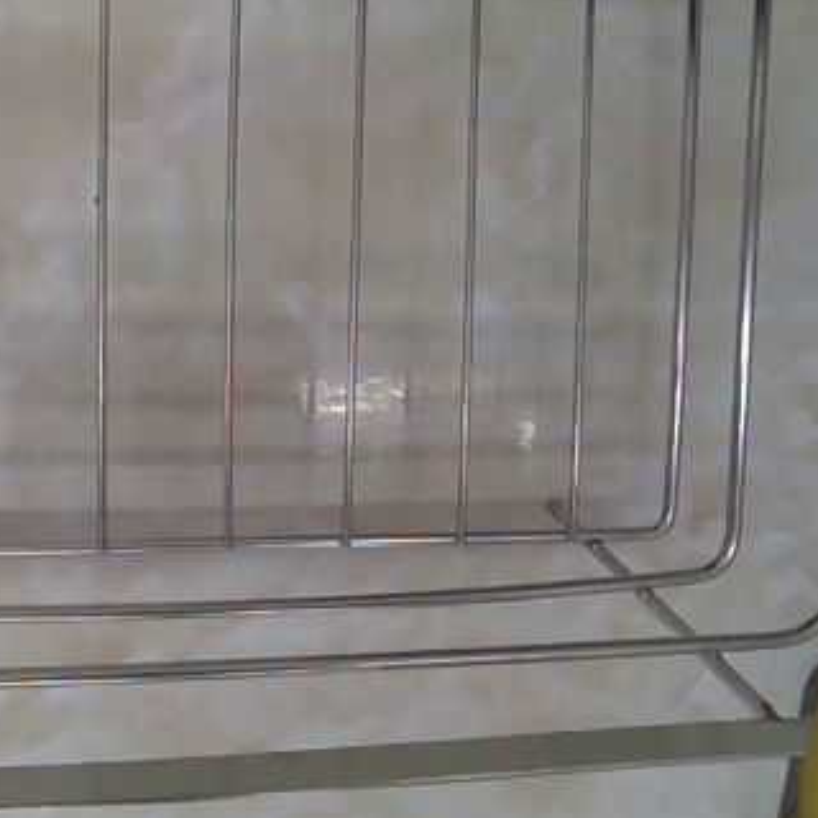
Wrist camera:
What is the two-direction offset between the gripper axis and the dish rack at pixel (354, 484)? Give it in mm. right 13 and down 75
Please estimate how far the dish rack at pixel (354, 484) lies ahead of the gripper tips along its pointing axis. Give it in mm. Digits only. 167
